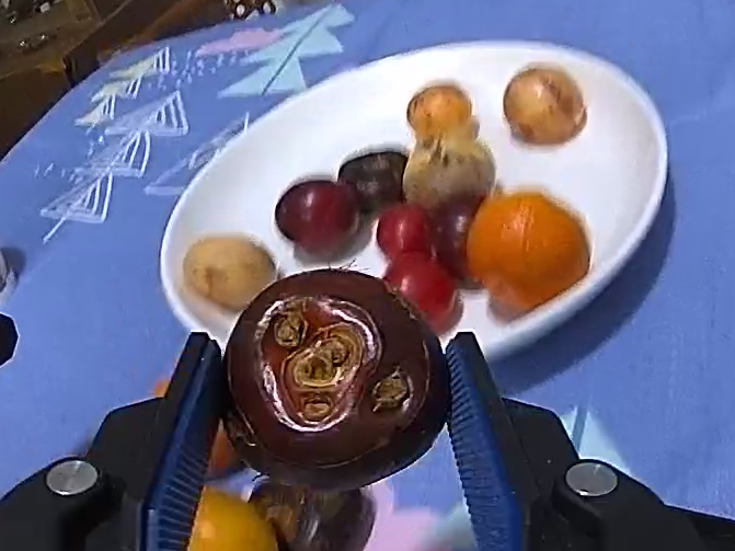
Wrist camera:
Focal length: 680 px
### Does dragging the white plate @ (x=607, y=172) rightward take it away from the middle of the image?
yes

### If someone behind the camera can't find the dark brown round fruit @ (x=340, y=390), should I say check to the left or right of the orange @ (x=528, y=252)?
left

### Would pulling the orange @ (x=528, y=252) toward the dark brown round fruit @ (x=340, y=390) mean dragging it to the left in the image?
yes

